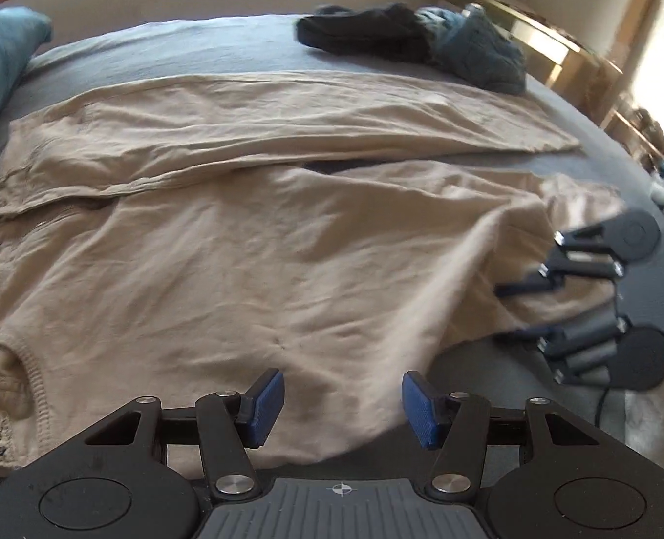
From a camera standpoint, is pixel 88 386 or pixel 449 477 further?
pixel 88 386

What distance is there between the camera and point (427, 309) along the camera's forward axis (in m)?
0.238

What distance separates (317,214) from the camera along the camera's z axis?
10.60 inches

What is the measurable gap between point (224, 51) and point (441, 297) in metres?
0.507

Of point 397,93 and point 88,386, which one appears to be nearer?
point 88,386

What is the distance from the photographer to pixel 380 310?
236 millimetres

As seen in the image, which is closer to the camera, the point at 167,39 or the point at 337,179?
the point at 337,179

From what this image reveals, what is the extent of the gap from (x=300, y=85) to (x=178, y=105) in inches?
6.32

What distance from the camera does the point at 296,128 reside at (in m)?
0.344

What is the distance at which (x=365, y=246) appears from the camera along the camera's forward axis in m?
0.263

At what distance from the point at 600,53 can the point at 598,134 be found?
0.998 m

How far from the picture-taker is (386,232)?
273 millimetres

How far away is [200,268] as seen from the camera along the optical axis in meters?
0.224

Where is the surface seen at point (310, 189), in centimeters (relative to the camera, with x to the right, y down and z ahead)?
(-1.7, -6.3, 28.2)

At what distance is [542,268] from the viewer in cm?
27.4

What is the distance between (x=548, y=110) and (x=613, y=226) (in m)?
0.650

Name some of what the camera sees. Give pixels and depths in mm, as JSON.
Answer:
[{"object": "grey bed", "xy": [157, 59], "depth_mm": 446}]

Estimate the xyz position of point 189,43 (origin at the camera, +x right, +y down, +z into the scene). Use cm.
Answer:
(-24.5, -38.8, 50.0)
